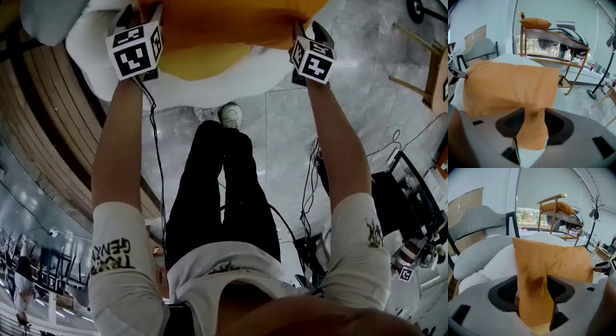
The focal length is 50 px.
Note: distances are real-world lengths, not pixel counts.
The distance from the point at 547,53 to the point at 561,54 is 10.1 in.
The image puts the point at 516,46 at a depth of 30.0 in.
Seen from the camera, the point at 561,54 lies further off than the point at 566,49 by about 9.2 in.
